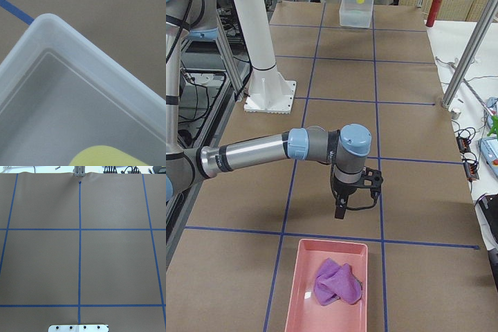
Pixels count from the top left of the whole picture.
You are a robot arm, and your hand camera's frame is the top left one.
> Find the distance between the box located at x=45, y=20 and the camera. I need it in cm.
21.2 cm.
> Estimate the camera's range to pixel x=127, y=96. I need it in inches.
11.9 in.
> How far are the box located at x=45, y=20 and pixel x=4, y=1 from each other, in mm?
124 mm.
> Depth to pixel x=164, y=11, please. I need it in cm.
33.3 cm.
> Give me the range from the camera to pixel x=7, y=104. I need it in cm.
30.3 cm.
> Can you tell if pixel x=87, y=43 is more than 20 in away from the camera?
No.
